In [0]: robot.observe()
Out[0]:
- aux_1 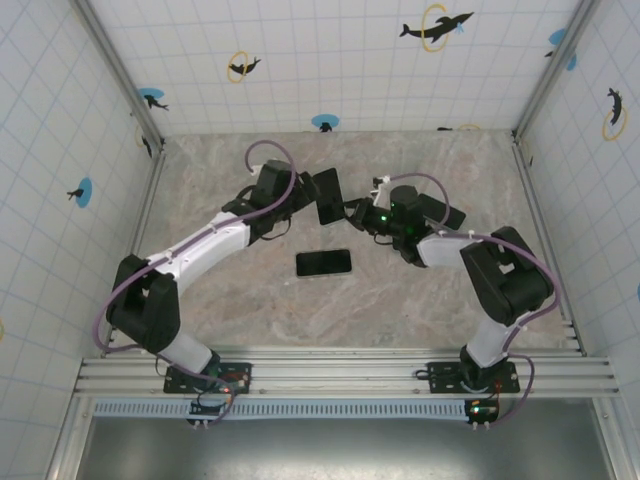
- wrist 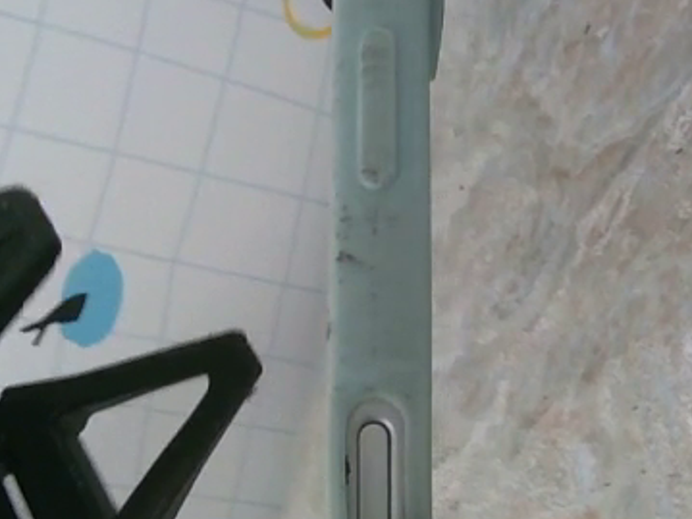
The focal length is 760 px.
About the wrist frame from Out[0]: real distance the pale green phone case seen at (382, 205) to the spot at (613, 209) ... 24.8cm.
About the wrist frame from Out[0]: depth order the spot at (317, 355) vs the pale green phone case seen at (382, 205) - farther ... The spot at (317, 355).
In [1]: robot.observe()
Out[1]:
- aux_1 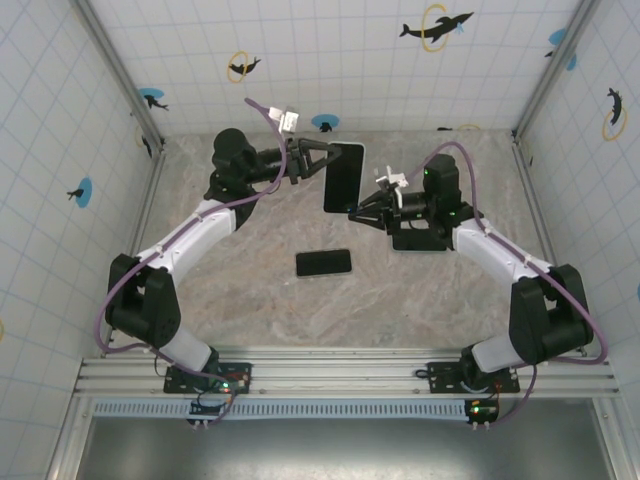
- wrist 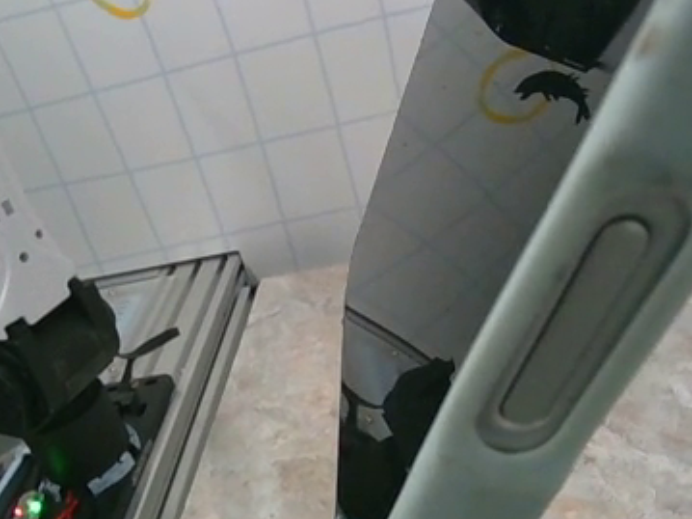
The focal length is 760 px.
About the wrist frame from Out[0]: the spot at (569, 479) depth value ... 29.1cm.
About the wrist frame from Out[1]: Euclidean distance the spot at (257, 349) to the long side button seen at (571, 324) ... 59.5cm.
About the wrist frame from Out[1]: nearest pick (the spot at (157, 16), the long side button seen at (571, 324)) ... The long side button seen at (571, 324).
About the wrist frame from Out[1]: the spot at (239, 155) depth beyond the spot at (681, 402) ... 28.9cm.
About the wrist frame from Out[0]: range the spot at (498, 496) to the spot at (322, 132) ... 47.8cm.
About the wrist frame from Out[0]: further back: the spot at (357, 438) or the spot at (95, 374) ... The spot at (95, 374).
